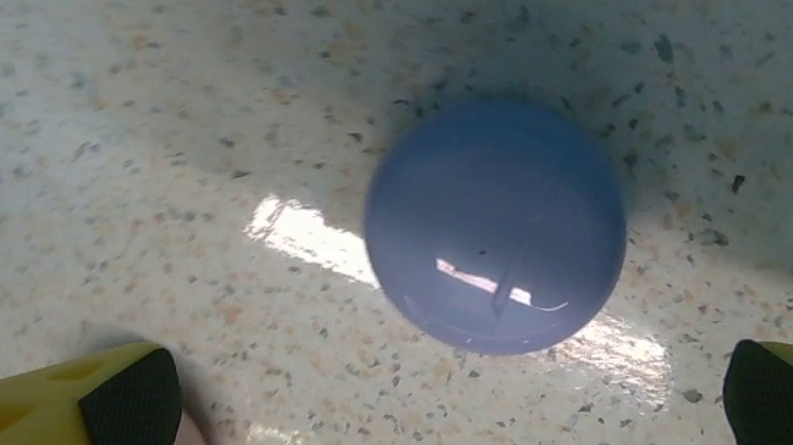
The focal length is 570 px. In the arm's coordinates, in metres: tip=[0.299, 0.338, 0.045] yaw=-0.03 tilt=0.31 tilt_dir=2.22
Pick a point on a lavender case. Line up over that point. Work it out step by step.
Lavender case: pixel (495, 226)
Spot straight below the gripper: (465, 331)
Offset right in the image ≈ 0.006 m
Offset up in the image ≈ 0.021 m
Image right, in the arm's axes = (cos(yaw), sin(yaw)) = (cos(-0.03), sin(-0.03)) = (1.000, -0.030)
Image up, in the arm's axes = (-sin(yaw), cos(yaw)) = (0.030, 1.000)
Move = offset right × image right + offset up × image up = 0.006 × (1.000, -0.030) + 0.021 × (0.030, 1.000) = (0.007, 0.021) m
New position = tip + move = (0.299, 0.338) + (0.007, 0.021) = (0.306, 0.359) m
Length of the move = √(0.007² + 0.021²) = 0.022 m
Lined up already (within 0.02 m)? 0.022 ≥ 0.02, so no
